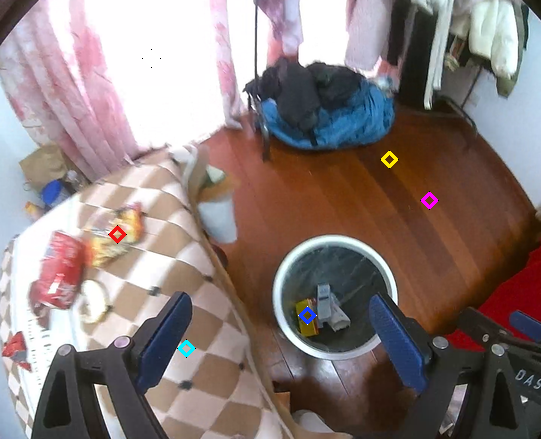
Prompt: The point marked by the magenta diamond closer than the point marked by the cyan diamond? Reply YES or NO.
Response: NO.

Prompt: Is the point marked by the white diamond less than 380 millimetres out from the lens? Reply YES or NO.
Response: NO.

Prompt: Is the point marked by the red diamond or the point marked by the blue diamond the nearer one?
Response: point marked by the red diamond

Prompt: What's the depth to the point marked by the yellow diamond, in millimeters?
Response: 947

